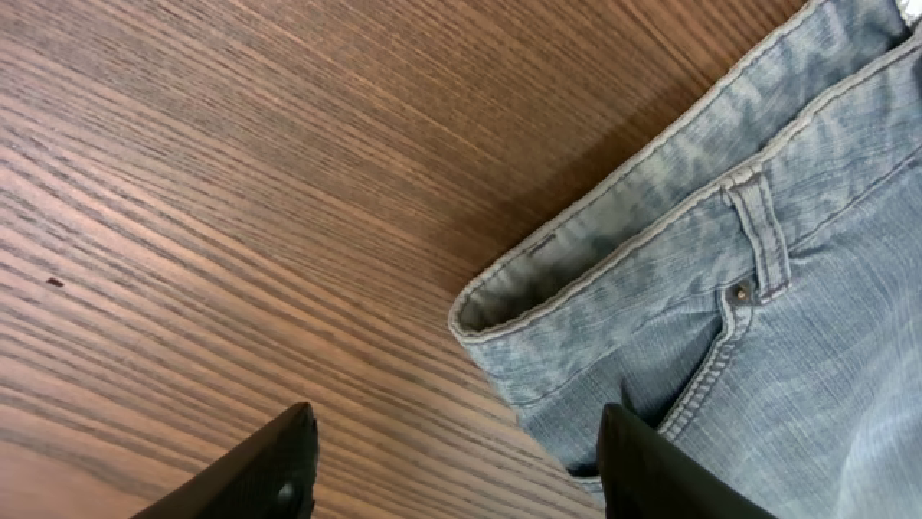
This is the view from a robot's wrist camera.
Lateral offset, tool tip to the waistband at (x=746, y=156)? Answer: Something like 9.9cm to the right.
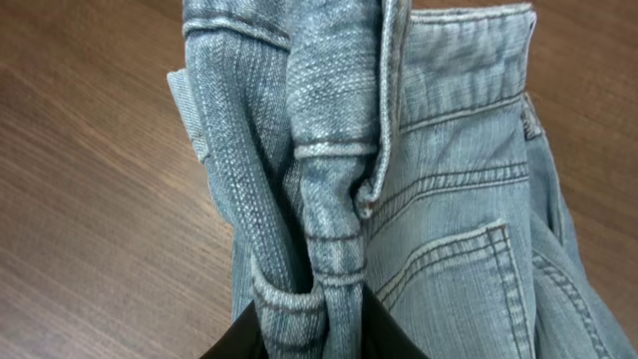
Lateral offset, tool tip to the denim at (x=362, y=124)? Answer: Something like 1.2cm to the right.
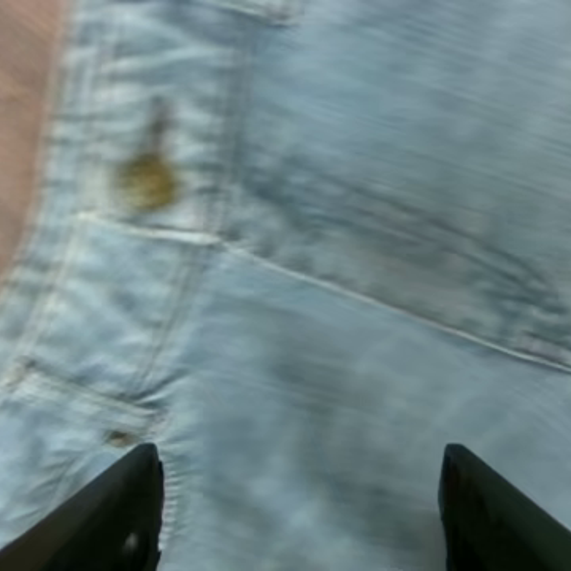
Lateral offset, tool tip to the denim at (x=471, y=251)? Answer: Something like 6.6cm to the right.
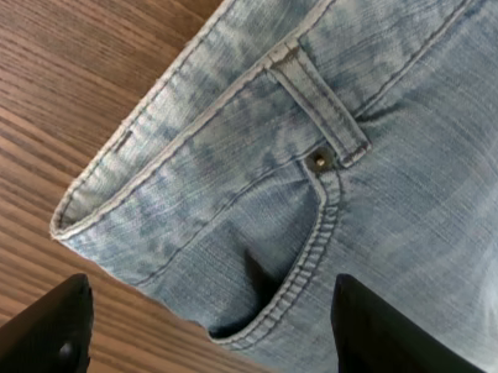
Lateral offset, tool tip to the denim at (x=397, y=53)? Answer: Something like 7.2cm to the right.
